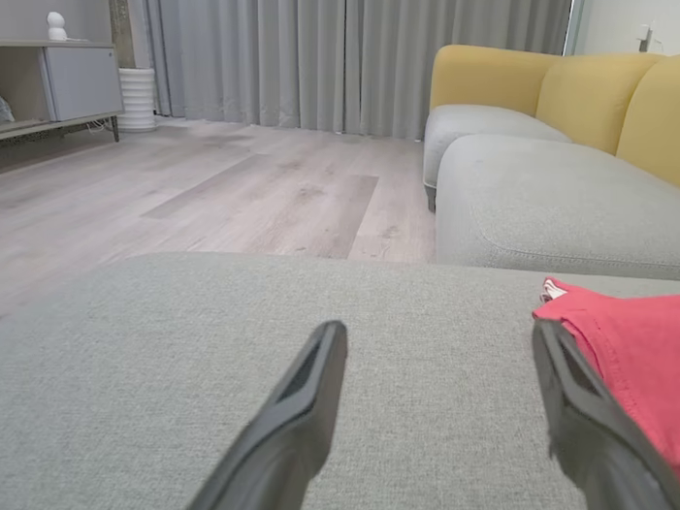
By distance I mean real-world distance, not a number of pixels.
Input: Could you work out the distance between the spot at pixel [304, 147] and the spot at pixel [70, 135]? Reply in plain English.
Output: It's about 4.2 feet.
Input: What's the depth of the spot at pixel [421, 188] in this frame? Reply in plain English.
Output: Approximately 7.4 feet.
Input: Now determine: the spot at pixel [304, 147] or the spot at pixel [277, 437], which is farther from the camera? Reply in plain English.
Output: The spot at pixel [304, 147] sits farther back.
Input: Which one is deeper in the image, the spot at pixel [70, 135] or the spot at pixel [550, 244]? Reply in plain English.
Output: The spot at pixel [70, 135], it's more distant.
